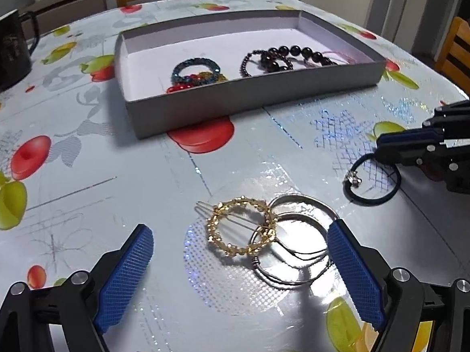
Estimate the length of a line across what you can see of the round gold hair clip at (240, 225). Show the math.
Physical size ~ 3.9 cm
Edge pixels: (207, 228), (276, 223)
Size in the image = sqrt((276 - 207)**2 + (228 - 223)**2) = 69 px
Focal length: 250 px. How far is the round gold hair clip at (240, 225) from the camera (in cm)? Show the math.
Depth = focal length * physical size / size in the image = 250 * 3.9 / 69 = 14.1 cm
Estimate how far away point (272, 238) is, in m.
0.129
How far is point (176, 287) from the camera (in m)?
0.115
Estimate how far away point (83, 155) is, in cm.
17.1
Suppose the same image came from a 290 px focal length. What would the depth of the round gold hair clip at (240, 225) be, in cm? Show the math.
Depth = focal length * physical size / size in the image = 290 * 3.9 / 69 = 16.4 cm
